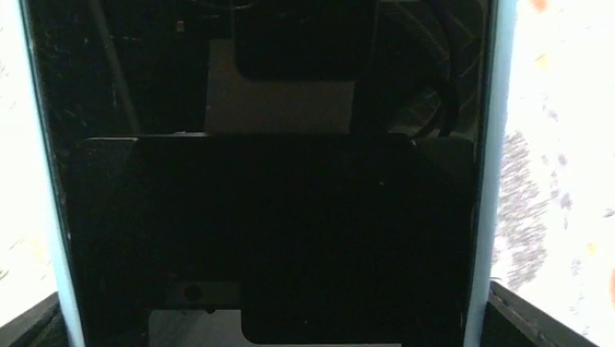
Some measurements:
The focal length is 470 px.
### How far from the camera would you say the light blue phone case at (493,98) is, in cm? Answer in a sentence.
The z-distance from the camera to the light blue phone case at (493,98) is 7.4cm.

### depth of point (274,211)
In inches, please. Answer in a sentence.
From the lens, point (274,211) is about 3.0in away.

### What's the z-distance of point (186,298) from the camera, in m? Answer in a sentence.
The z-distance from the camera to point (186,298) is 0.079m.

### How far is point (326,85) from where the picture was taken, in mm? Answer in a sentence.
The depth of point (326,85) is 72mm.

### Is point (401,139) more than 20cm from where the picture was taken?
No

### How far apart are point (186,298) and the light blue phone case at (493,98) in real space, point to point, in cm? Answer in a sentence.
The light blue phone case at (493,98) lies at a distance from point (186,298) of about 5.9cm.

